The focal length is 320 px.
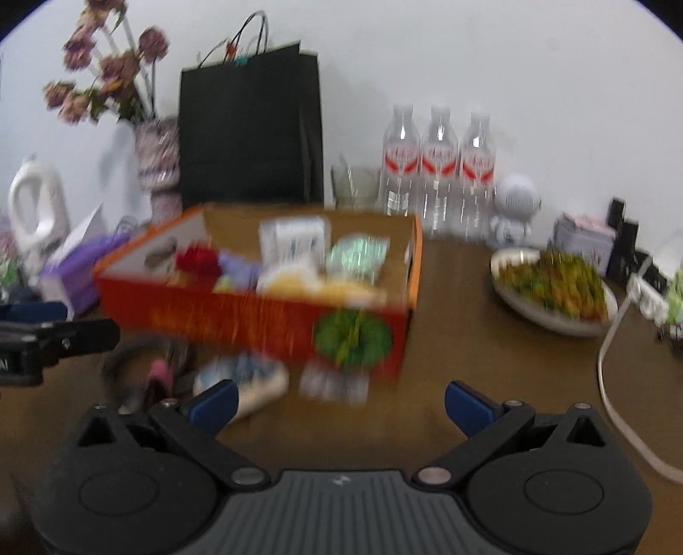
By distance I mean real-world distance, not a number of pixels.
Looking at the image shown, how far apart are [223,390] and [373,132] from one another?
1.739ft

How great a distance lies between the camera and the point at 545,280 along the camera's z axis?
0.979 feet

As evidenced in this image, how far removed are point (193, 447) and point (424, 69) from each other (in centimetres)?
59.1

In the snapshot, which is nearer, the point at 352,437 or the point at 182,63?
the point at 352,437

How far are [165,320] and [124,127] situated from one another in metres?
0.732

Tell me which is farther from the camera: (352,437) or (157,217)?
(157,217)

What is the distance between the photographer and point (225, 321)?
246 millimetres

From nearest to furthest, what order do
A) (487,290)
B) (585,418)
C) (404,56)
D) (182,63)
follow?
(585,418) < (487,290) < (404,56) < (182,63)

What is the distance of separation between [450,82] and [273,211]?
376 millimetres

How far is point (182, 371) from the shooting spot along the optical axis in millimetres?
237

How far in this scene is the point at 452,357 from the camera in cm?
26.6

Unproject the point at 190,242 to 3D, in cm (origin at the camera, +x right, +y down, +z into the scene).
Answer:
(-22.9, -9.8, 43.2)

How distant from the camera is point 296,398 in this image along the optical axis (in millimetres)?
229

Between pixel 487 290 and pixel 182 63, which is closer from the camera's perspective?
pixel 487 290

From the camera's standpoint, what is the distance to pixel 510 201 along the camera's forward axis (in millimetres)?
440

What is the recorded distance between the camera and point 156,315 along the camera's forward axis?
10.47 inches

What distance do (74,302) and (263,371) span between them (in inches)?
11.71

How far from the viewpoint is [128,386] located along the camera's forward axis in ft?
0.682

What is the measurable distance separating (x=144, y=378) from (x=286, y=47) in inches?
18.88

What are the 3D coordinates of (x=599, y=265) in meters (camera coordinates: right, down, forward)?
(0.460, -0.075, 0.429)

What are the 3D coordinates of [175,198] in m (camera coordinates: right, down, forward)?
(-0.348, -0.226, 0.566)

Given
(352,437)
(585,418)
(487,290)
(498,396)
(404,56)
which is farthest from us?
(404,56)

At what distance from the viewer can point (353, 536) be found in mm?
41
